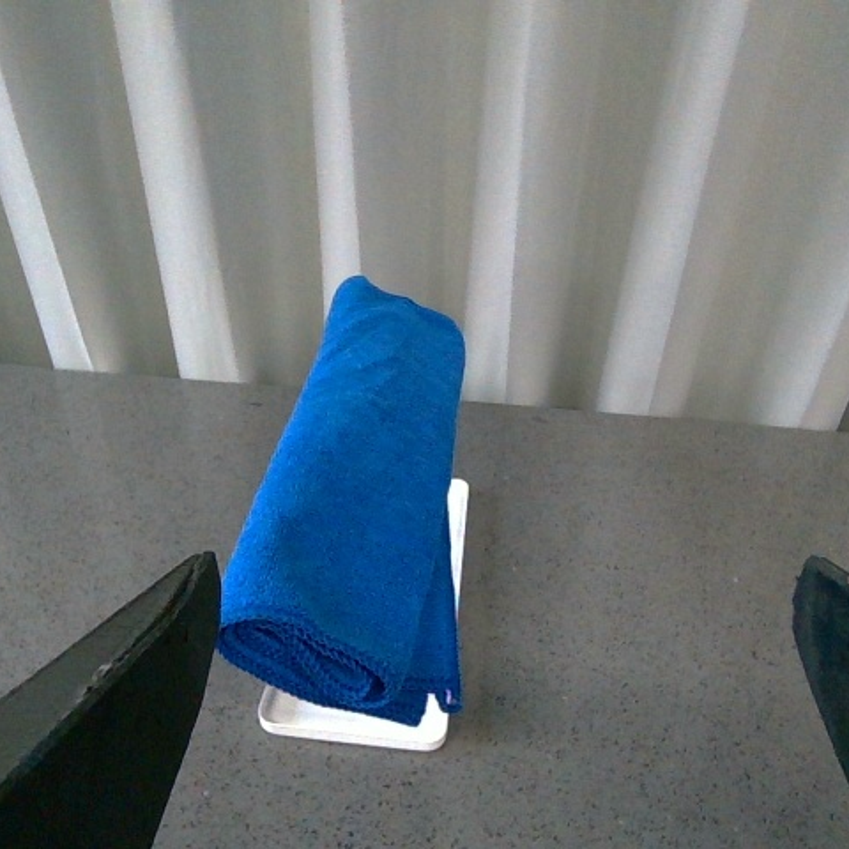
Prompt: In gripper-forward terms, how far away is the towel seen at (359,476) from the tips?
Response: 8.0 inches

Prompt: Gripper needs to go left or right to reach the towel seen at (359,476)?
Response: left

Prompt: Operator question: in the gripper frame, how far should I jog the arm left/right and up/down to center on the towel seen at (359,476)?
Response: 1.8 inches left, 4.5 inches down

